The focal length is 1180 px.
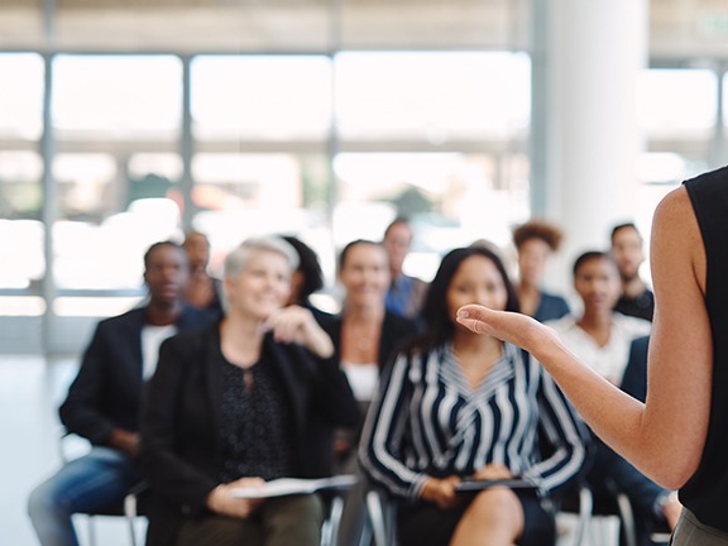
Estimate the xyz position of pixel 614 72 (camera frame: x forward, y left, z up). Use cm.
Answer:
(950, -203, 162)

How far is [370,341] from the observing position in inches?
193

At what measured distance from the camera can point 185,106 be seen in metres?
12.6

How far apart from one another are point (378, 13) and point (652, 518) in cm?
913

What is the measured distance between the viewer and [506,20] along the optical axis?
12.3 metres

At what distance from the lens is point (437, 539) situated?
363 centimetres

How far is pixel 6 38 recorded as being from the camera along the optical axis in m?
12.7

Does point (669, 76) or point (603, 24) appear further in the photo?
point (669, 76)

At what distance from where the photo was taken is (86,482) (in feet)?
13.5

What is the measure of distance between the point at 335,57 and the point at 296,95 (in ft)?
1.87

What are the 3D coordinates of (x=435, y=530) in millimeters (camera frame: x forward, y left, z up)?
(3635, -221, -796)

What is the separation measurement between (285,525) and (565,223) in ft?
21.8

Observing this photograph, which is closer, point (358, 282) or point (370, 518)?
point (370, 518)

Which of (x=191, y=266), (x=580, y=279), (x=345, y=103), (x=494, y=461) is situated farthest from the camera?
(x=345, y=103)

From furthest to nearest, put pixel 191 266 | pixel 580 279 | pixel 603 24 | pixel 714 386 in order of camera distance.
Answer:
1. pixel 603 24
2. pixel 191 266
3. pixel 580 279
4. pixel 714 386

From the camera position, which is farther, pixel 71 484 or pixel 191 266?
pixel 191 266

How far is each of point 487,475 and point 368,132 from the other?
28.8ft

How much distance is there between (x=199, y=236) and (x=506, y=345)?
3041 mm

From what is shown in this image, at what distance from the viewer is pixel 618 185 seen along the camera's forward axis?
953 centimetres

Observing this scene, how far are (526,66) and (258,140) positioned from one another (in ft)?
9.50

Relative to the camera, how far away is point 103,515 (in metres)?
4.13

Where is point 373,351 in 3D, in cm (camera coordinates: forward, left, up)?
(488, -4, -33)

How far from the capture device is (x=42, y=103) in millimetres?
12728
